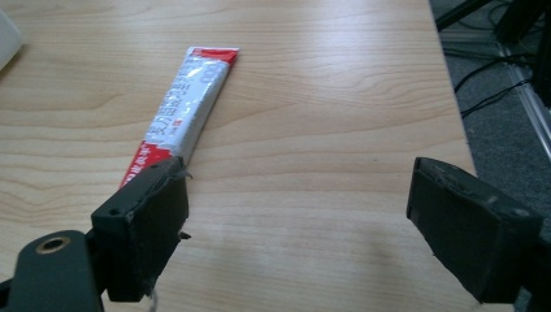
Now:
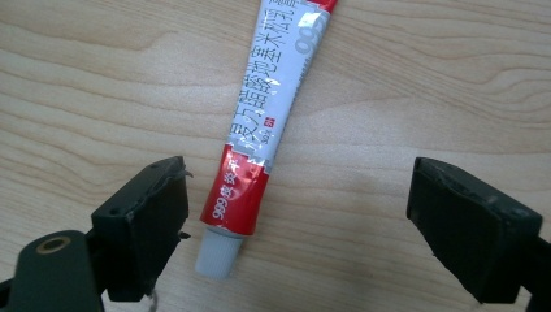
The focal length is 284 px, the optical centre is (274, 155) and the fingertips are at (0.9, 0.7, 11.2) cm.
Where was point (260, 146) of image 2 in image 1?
[168, 137]
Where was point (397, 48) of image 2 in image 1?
[283, 78]
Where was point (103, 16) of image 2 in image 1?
[71, 94]
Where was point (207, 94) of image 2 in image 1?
[140, 126]
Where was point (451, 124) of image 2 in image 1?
[334, 114]
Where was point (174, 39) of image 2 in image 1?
[120, 98]
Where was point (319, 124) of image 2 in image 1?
[227, 131]
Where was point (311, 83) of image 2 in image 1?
[220, 108]
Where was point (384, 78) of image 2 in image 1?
[275, 96]
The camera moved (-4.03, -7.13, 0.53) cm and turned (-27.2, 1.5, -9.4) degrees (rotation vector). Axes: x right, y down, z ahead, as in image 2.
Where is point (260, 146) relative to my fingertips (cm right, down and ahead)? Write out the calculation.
Match in image 1: (168, 137)
Lens distortion: small
With the camera's turn undone = (168, 137) rotated by (27.2, -1.5, 9.4) degrees = (157, -38)
Parallax in y = -38 - 146 = -184 px
Pixels from centre = -38 - 155 = -193 px
Depth = (focal length * move down - pixels from centre * move ahead) / parallax = (284 * (-7.13) - (-193) * 0.53) / (-184) = (-2024.92 - (-102.29)) / (-184) = -1922.63 / (-184) = 10.4 cm
Right of the camera = (x - centre x) * depth / focal length = (260 - 274) * 10.4 / 284 = -0.5 cm
Down from the camera = (y - centre y) * depth / focal length = (146 - 155) * 10.4 / 284 = -0.3 cm
From the fingertips = (right, down, depth) - fingertips = (-0.5, -0.3, 10.4) - (0.9, 0.7, 11.2) = (-1.4, -1.0, -0.8) cm
Between the fingers? maybe
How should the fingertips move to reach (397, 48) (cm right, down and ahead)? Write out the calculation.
Match in image 1: (283, 78)
Lens distortion: small
With the camera's turn undone = (283, 78) rotated by (27.2, -1.5, 9.4) degrees = (307, -100)
Parallax in y = -100 - 48 = -148 px
Pixels from centre = -100 - 155 = -255 px
Depth = (focal length * move down - pixels from centre * move ahead) / parallax = (284 * (-7.13) - (-255) * 0.53) / (-148) = (-2024.92 - (-135.15)) / (-148) = -1889.77 / (-148) = 12.8 cm
Right of the camera = (x - centre x) * depth / focal length = (397 - 274) * 12.8 / 284 = 5.5 cm
Down from the camera = (y - centre y) * depth / focal length = (48 - 155) * 12.8 / 284 = -4.8 cm
From the fingertips = (right, down, depth) - fingertips = (5.5, -4.8, 12.8) - (0.9, 0.7, 11.2) = (4.6, -5.5, 1.6) cm
Between the fingers? no
